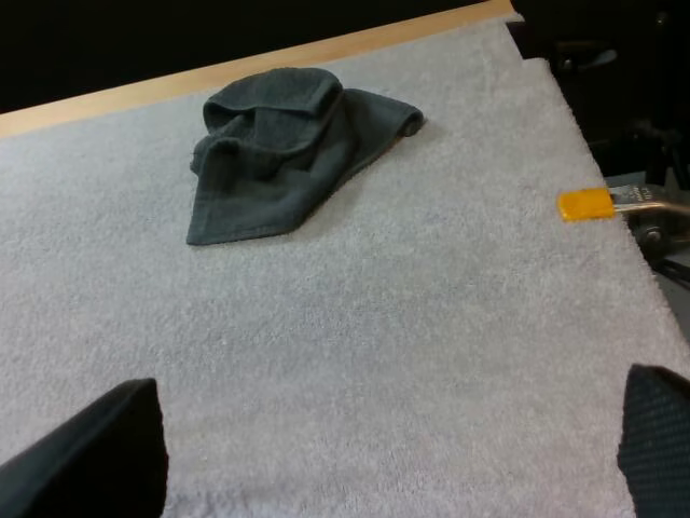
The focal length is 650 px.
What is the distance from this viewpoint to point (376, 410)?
38.5 centimetres

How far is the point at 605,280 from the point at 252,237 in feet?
0.843

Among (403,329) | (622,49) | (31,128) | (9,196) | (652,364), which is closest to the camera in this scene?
(652,364)

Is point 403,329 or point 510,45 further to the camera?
point 510,45

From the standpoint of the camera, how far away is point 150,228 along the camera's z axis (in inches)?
21.58

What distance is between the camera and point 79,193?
0.605m

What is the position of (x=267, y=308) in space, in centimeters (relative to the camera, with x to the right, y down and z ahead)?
(-5.9, 2.7, 45.9)

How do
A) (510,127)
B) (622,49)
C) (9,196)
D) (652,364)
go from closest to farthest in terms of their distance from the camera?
1. (652,364)
2. (510,127)
3. (9,196)
4. (622,49)

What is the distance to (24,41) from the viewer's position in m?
0.808

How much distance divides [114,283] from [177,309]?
68mm

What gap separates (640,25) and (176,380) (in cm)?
86.1

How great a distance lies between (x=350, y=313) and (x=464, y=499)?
14.6cm

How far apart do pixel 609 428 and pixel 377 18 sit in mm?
575

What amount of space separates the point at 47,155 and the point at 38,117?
3.58 inches

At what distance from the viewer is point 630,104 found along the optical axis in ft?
3.568

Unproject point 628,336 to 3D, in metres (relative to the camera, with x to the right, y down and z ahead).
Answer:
(0.160, 0.039, 0.386)

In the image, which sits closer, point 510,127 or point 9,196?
point 510,127

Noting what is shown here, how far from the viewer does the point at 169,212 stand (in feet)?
1.832

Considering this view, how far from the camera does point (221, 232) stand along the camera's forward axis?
0.522 m

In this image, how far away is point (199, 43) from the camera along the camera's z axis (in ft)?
2.557

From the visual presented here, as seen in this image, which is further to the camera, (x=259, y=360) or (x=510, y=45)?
(x=510, y=45)

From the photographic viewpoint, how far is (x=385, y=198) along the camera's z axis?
0.514m

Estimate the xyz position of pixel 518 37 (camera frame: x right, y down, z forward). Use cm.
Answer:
(15.9, -22.3, 63.6)
